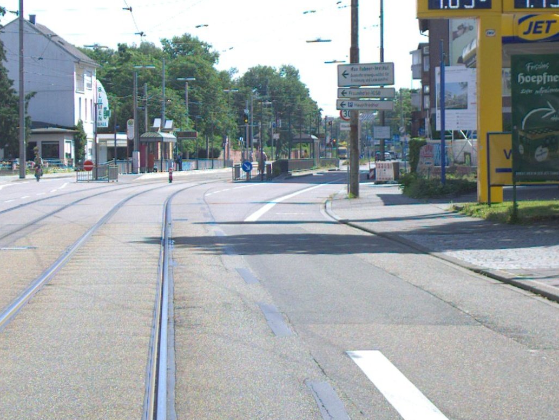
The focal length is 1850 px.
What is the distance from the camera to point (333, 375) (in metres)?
13.2

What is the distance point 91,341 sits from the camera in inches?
607

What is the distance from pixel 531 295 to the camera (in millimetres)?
20437

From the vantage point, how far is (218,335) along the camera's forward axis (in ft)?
52.2

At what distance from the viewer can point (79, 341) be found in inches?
610

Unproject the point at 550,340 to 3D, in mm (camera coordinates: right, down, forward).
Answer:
(2262, 1083, 15682)

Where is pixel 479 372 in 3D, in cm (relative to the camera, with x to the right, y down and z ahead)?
(142, 114, 1324)

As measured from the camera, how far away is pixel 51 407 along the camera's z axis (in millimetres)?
11361

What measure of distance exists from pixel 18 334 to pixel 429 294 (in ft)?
18.9

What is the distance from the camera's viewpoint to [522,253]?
2845 cm

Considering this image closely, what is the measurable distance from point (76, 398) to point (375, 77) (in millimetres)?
50042

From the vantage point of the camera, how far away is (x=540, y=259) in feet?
88.0

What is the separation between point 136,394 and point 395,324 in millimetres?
5239

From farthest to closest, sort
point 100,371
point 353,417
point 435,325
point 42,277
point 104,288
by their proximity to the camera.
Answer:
point 42,277, point 104,288, point 435,325, point 100,371, point 353,417

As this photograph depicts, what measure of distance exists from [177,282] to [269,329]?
6.65 metres

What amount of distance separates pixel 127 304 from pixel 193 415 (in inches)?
327

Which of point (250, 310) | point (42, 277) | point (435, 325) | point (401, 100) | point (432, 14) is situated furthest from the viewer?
point (401, 100)

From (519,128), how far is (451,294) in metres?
24.6

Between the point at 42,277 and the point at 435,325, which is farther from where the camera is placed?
the point at 42,277

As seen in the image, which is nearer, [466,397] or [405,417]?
[405,417]

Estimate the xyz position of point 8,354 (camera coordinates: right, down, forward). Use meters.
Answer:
(-2.14, 1.13, 14.62)

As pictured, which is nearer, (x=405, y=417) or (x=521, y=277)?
(x=405, y=417)

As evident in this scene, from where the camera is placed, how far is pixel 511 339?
15.7 meters
